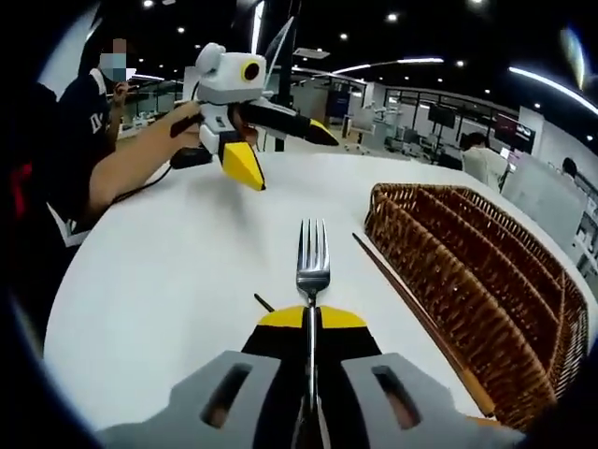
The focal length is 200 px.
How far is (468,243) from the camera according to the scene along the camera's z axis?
0.157 m

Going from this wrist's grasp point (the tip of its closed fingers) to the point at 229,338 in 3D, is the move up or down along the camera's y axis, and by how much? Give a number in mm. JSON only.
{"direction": "down", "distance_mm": 22}

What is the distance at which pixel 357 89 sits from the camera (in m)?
4.912

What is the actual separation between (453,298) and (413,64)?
17.638 ft

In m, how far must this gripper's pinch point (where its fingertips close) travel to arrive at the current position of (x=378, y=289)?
0.054

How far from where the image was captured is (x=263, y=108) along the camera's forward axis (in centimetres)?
21.3

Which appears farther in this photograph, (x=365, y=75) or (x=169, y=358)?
(x=365, y=75)

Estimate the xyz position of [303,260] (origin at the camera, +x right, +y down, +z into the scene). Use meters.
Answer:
(-0.005, 0.035, 0.159)

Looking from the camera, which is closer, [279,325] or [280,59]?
[279,325]

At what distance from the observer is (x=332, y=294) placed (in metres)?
0.144

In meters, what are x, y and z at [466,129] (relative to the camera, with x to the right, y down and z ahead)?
(4.027, -2.243, 3.461)

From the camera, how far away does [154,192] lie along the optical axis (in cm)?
24.3

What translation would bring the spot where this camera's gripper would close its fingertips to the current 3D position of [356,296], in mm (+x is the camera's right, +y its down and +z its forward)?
(27, 7, 18)

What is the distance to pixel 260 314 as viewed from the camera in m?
0.122

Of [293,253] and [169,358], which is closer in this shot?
[169,358]

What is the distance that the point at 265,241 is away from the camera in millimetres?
189

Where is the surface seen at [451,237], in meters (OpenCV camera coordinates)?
(0.160, 0.022, 0.179)

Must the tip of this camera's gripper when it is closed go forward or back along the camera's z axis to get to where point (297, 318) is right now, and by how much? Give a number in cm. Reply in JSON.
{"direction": "back", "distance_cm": 3.5}

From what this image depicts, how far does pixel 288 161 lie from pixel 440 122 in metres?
3.885

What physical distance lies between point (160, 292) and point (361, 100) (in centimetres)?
619.4

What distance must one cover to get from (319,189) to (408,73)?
5.789 metres

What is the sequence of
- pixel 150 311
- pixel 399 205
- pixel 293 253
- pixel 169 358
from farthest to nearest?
pixel 399 205, pixel 293 253, pixel 150 311, pixel 169 358

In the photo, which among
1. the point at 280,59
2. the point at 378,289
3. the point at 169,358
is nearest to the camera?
the point at 169,358

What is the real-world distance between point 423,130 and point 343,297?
228.01 inches

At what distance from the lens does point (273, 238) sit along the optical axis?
0.637 ft

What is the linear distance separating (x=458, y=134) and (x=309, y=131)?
550.1 centimetres

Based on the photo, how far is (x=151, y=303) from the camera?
0.105 metres
